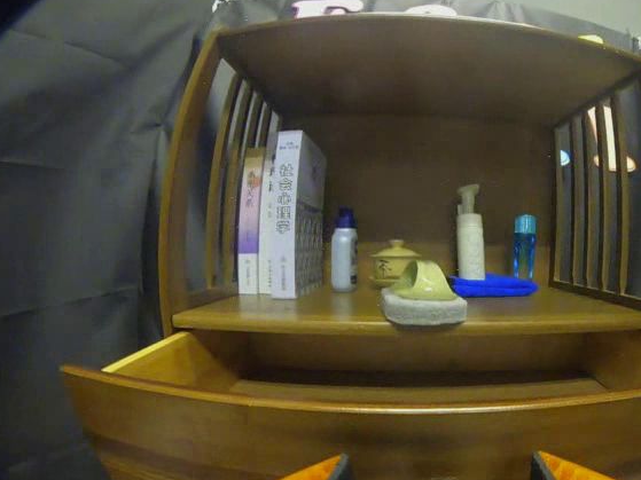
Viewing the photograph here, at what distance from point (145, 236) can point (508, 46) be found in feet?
3.22

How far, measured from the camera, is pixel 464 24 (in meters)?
0.34

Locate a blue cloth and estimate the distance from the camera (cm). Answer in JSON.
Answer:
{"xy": [494, 285], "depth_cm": 47.7}

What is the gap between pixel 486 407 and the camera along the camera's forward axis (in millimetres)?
136

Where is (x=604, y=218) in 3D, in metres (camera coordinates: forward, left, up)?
(0.420, -0.390, 0.053)

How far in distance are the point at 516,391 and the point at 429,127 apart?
1.830 ft

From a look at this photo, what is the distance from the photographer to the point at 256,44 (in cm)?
42.8

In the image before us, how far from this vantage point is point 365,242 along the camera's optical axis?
68.5 cm

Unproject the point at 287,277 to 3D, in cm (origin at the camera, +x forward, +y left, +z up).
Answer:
(48.7, 4.4, -5.4)

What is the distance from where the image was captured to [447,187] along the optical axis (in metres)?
0.67

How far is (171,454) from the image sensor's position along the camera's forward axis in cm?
17.1

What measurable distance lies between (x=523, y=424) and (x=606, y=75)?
20.61 inches

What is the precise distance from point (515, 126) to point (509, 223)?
0.23m

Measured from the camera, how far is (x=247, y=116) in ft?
1.81

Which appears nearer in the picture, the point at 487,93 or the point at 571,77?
the point at 571,77

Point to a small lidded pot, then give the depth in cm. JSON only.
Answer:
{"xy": [392, 260], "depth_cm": 55.1}

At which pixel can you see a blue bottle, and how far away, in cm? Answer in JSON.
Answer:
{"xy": [524, 245], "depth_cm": 53.9}

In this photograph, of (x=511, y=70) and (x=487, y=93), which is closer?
(x=511, y=70)

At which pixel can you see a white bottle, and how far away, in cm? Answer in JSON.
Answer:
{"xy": [344, 251], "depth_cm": 55.0}

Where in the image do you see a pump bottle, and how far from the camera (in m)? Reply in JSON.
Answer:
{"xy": [470, 233], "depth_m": 0.565}

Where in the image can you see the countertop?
(592, 313)

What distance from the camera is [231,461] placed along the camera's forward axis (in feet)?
0.53

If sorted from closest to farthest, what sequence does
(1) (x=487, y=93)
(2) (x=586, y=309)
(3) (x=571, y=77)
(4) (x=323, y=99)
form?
(2) (x=586, y=309), (3) (x=571, y=77), (1) (x=487, y=93), (4) (x=323, y=99)
